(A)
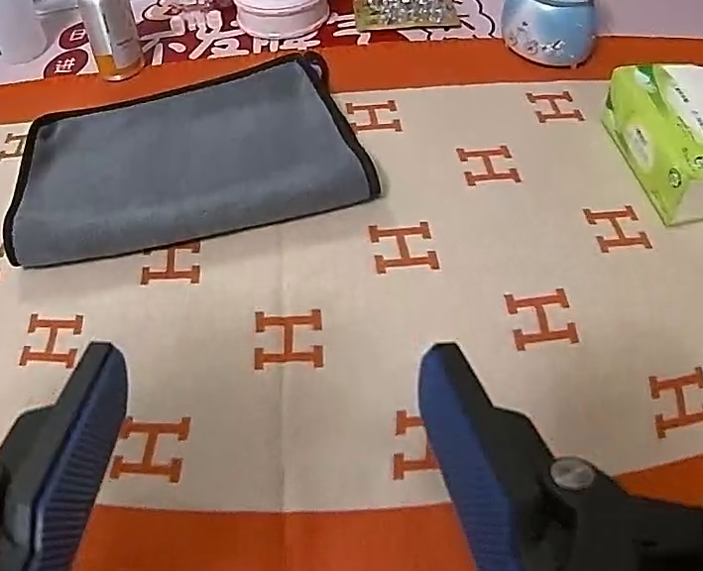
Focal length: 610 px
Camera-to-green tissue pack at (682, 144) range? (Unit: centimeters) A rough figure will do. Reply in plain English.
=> It's roughly 42 cm from the lens.
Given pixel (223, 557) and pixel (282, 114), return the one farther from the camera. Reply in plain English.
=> Pixel (282, 114) is the more distant one.
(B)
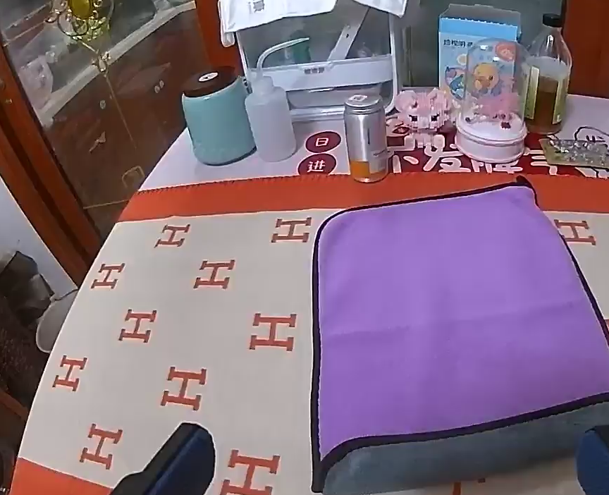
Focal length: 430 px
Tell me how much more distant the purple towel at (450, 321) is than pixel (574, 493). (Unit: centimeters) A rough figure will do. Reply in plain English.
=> Around 14 cm deeper.
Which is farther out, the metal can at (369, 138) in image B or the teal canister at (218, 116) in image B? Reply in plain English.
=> It would be the teal canister.
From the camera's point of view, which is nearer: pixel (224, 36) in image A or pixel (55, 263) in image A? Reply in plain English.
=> Looks like pixel (55, 263) in image A.
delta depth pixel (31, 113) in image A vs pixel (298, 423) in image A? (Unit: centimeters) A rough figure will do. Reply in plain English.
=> 18 cm.
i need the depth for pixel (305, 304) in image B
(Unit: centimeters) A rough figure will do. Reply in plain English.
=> Approximately 45 cm.
